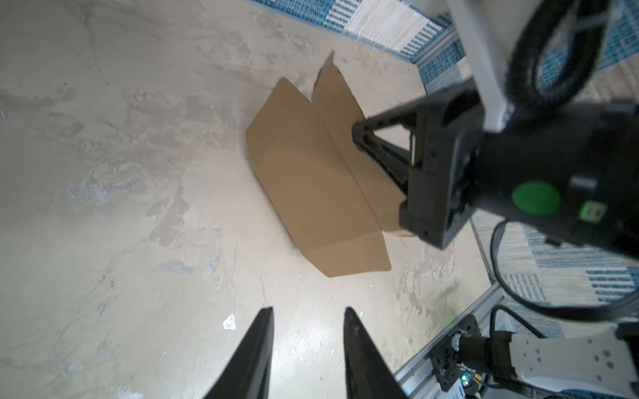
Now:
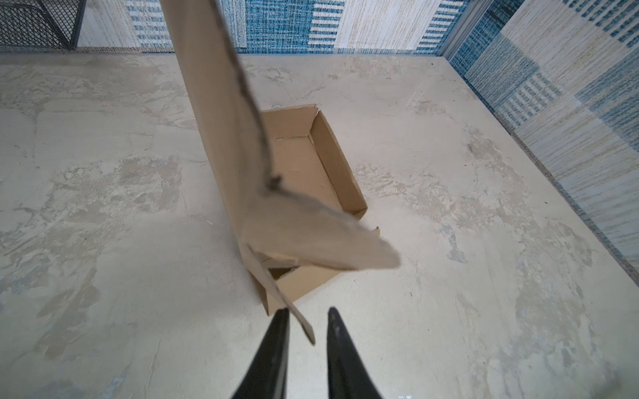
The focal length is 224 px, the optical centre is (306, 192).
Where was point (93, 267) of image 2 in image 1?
[180, 185]
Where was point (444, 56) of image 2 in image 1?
[416, 64]
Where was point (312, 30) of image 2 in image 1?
[333, 7]
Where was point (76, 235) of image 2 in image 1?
[160, 156]
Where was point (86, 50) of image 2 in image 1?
out of view
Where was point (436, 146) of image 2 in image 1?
[402, 139]
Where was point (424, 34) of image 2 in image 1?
[409, 42]
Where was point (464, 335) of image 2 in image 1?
[399, 258]
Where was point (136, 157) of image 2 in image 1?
[196, 95]
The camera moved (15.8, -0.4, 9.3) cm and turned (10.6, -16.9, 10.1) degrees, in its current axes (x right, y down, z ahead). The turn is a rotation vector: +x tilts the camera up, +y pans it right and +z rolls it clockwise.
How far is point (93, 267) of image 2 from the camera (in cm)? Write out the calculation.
Match in image 1: (180, 185)
Lens distortion: small
Without the rotation = (180, 185) rotated by (-10.6, 16.9, -10.1) degrees = (259, 240)
Shift in x = 259 - 93 = 166 px
Pixels from centre = 259 - 306 = -47 px
Depth = (focal length * move right - pixels from centre * move ahead) / shift = (224 * 15.8 - (-47) * 9.3) / 166 = (3539.2 - (-437.1)) / 166 = 3976.3 / 166 = 24.0 cm
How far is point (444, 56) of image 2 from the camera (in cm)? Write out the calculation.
Match in image 1: (416, 64)
Lens distortion: small, but non-square pixels can throw off triangulation
Estimated depth: about 64.0 cm
